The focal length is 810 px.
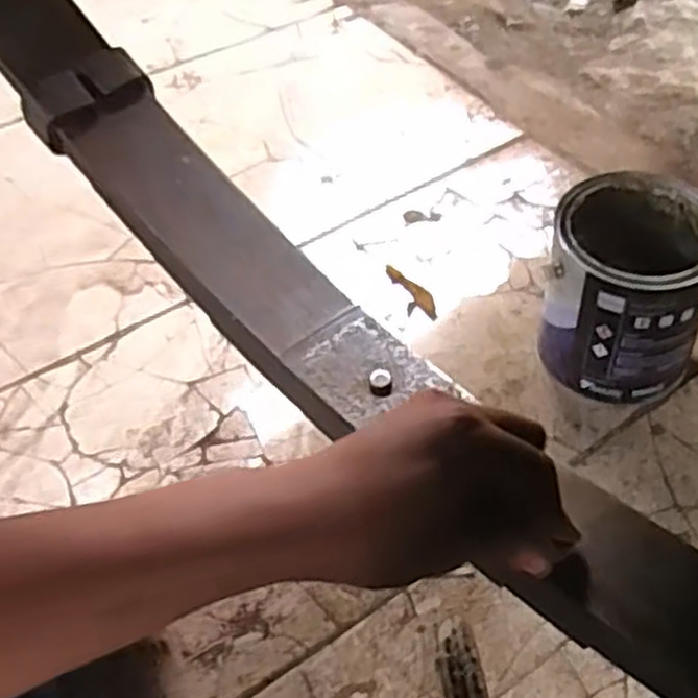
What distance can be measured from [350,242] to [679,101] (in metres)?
0.449

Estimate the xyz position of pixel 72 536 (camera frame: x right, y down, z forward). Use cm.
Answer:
(-10.4, 7.3, 32.3)

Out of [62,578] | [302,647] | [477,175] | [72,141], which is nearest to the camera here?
[62,578]

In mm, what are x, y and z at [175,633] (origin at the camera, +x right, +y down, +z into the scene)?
(-131, 218, 622)

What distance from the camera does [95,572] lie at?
0.311 metres

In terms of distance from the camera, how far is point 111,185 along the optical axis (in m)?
0.531

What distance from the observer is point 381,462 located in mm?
325

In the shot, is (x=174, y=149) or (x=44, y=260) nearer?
(x=174, y=149)

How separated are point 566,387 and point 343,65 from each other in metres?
0.579

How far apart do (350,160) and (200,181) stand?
1.595 feet

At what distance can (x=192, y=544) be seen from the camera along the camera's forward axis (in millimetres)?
317

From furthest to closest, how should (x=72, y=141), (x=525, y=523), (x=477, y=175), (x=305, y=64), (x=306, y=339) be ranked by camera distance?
(x=305, y=64) > (x=477, y=175) > (x=72, y=141) > (x=306, y=339) > (x=525, y=523)

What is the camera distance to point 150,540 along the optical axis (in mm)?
319

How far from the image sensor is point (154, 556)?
31.4 centimetres

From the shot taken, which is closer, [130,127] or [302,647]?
[130,127]

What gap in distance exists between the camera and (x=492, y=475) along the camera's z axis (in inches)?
13.13

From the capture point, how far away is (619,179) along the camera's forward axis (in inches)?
27.72

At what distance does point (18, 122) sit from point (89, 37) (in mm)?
519

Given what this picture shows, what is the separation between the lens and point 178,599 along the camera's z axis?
1.040ft

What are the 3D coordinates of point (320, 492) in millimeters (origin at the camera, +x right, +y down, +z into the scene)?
(-11, 58, 324)

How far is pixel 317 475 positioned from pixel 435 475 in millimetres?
48

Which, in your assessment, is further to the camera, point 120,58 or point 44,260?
point 44,260

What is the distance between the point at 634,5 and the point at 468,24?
0.248 metres
